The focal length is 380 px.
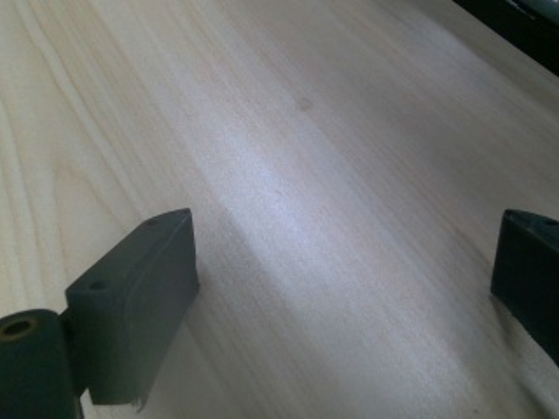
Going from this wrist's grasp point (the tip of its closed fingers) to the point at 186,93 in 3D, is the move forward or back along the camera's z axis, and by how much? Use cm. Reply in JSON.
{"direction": "forward", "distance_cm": 3.0}

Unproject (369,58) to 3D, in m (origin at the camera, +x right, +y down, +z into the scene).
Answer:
(0.034, -0.057, 0.141)

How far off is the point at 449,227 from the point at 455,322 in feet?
0.088

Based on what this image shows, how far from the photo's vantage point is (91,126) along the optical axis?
13.7 centimetres

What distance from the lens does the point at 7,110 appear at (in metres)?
0.144

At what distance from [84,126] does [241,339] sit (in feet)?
0.307

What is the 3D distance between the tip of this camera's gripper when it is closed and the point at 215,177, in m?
0.043

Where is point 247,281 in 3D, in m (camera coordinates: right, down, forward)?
(-0.009, 0.020, 0.104)

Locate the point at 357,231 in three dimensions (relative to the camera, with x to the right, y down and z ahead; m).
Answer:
(0.023, 0.006, 0.108)

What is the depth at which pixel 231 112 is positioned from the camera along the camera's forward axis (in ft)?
0.441

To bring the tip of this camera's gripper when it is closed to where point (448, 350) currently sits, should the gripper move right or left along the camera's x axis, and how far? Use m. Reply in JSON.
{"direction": "right", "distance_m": 0.023}

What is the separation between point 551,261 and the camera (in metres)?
0.066

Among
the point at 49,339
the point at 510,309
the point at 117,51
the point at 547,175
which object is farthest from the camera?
the point at 117,51

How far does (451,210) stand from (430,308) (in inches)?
1.20

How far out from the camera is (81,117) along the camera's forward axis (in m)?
0.139

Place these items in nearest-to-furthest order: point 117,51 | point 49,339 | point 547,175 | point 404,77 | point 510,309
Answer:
point 49,339 → point 510,309 → point 547,175 → point 404,77 → point 117,51

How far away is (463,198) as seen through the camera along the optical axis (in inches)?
4.31

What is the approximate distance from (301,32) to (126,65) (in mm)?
69

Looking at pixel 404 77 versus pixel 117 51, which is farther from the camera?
pixel 117 51

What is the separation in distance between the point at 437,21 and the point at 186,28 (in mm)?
103

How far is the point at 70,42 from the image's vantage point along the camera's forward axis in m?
0.161

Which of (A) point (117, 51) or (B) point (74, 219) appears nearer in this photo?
(B) point (74, 219)

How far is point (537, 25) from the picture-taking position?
13.0 cm

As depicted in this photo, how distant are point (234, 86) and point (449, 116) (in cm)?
7.7

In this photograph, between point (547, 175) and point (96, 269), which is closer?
point (96, 269)

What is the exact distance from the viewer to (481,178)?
0.368 ft

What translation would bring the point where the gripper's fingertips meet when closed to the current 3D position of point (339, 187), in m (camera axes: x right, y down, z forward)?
(0.001, -0.013, 0.004)
